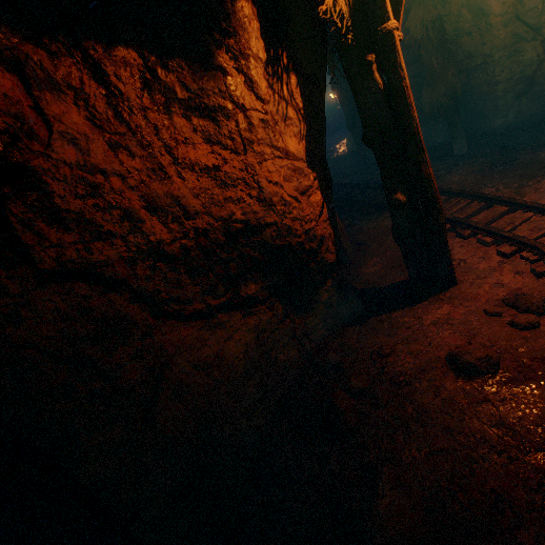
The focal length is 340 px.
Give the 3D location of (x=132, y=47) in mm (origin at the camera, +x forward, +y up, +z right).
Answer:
(2378, 1524, -942)

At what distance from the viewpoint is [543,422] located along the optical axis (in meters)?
2.53

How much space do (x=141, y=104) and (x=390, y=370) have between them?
3.30 meters

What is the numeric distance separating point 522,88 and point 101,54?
7.96 m

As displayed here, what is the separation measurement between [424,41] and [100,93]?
686 cm

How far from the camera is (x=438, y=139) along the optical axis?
27.3 feet

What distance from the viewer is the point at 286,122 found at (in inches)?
124

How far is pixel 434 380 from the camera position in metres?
3.14

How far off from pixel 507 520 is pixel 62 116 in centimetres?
400

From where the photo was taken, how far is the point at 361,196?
7.78m

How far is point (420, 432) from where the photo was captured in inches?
112

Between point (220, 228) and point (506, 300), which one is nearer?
point (220, 228)

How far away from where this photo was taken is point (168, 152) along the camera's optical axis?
263 centimetres

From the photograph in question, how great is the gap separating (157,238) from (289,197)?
4.24 ft

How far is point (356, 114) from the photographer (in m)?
8.88

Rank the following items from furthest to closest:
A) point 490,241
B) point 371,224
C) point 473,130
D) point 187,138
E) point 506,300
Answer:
point 473,130 → point 371,224 → point 490,241 → point 506,300 → point 187,138

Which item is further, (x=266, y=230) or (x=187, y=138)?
(x=266, y=230)

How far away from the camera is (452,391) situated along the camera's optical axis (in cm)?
300

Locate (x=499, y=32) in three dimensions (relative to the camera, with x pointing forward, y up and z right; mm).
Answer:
(6000, 4468, 4227)

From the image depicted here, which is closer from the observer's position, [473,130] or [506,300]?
[506,300]

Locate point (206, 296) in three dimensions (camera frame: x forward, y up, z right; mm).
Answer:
(3183, -221, -599)

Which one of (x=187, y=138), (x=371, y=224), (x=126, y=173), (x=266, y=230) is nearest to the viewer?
(x=126, y=173)

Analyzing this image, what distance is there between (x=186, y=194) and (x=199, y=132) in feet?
1.64
